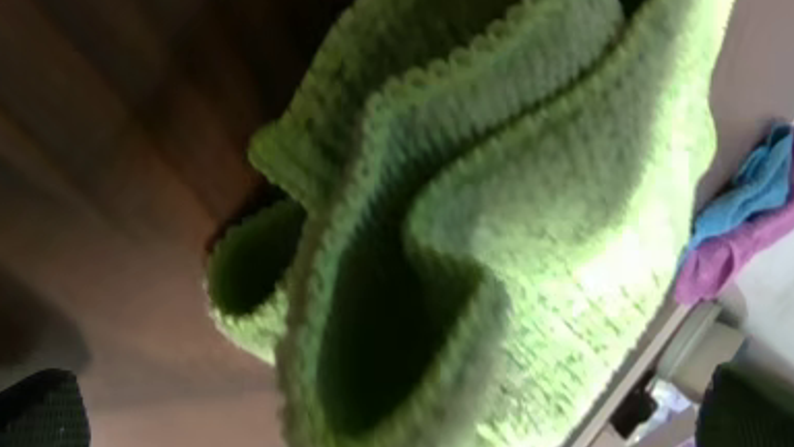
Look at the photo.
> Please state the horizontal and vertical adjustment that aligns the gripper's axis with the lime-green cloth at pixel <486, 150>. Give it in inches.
Right: 0.6 inches / up: 1.3 inches
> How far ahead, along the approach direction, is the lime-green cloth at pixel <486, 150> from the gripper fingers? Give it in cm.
1.0 centimeters
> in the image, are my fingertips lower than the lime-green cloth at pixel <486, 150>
Yes
